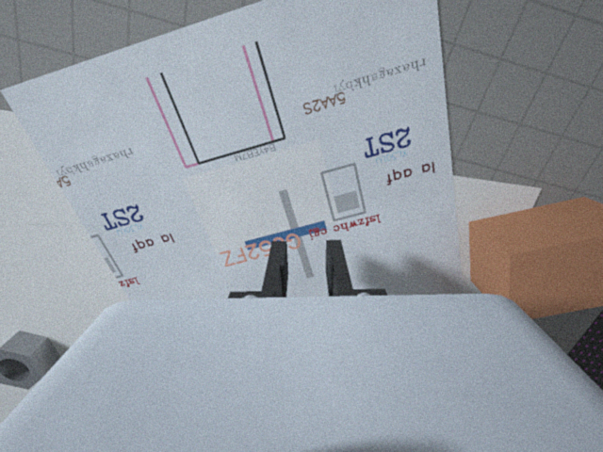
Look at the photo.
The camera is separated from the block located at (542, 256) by 15 cm.
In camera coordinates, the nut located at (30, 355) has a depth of 20 cm.
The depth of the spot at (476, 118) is 16 cm.
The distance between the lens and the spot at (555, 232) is 16 cm.
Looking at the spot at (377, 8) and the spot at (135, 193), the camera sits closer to the spot at (377, 8).
